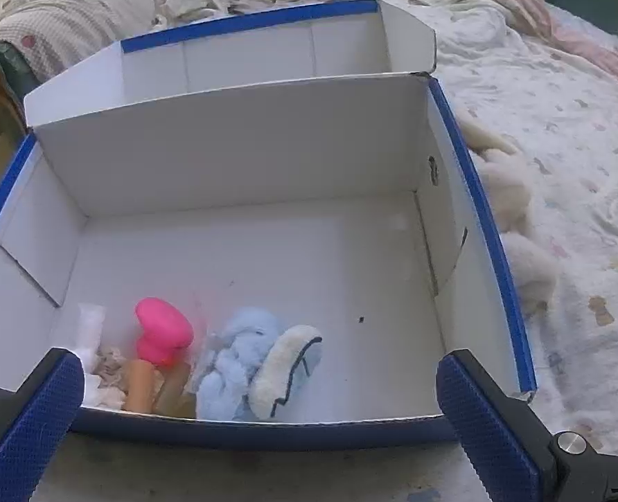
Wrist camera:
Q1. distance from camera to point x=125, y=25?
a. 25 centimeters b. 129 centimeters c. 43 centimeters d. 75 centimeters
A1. d.

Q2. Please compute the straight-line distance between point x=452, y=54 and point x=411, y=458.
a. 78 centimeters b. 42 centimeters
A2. a.

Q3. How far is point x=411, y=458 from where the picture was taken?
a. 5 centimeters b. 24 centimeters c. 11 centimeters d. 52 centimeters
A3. b.

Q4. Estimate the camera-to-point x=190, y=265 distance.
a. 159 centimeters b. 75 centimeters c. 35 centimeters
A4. c.

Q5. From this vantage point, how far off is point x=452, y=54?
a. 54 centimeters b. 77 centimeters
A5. b.

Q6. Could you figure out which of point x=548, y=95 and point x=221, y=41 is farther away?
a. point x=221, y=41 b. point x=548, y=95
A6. b.

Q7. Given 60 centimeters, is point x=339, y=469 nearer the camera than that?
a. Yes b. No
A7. a.

